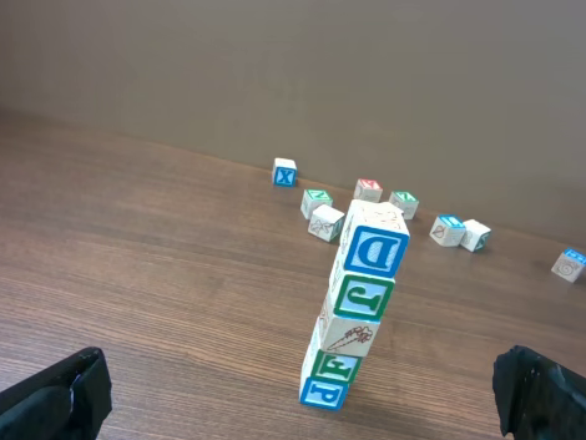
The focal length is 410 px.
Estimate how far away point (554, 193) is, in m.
0.603
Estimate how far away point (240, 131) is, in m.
0.601
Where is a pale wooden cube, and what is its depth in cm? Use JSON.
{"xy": [326, 223], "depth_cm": 47.0}
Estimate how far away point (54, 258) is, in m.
0.351
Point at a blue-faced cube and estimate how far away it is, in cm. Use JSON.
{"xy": [284, 170], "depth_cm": 57.0}
